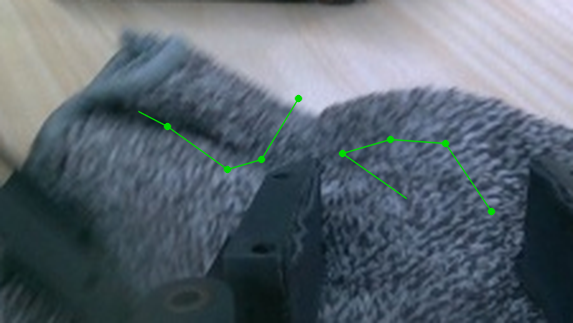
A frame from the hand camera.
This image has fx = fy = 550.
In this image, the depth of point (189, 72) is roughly 0.122 m.
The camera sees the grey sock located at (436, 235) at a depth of 0.088 m.
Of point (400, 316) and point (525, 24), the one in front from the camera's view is point (400, 316).
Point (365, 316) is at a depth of 0.086 m.
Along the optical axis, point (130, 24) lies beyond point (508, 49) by 0.044 m.
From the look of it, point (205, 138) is 0.113 m from the camera.
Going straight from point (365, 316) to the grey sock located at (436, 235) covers 0.018 m.
